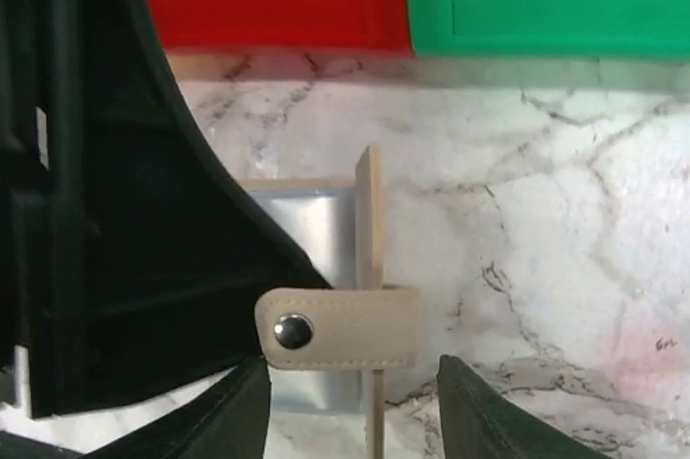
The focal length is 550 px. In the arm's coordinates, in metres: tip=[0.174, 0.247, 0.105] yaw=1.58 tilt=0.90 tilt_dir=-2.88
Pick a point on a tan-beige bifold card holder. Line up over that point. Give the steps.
Tan-beige bifold card holder: pixel (332, 342)
Spot straight below the gripper: (352, 372)
Error right in the image ≈ -0.003 m
Error up in the image ≈ 0.009 m
Image right, in the arm's axes = (cos(yaw), sin(yaw)) = (cos(1.58), sin(1.58)) = (-0.009, 1.000)
Image up, in the arm's axes = (-sin(yaw), cos(yaw)) = (-1.000, -0.009)
Move = error right × image right + error up × image up = -0.003 × (-0.009, 1.000) + 0.009 × (-1.000, -0.009) = (-0.009, -0.003) m
New position = tip + move = (0.174, 0.247) + (-0.009, -0.003) = (0.165, 0.244) m
Distance to move = √((-0.009)² + (-0.003)²) = 0.009 m
Lined up before the move (within 0.02 m)? 0.009 < 0.02, so yes
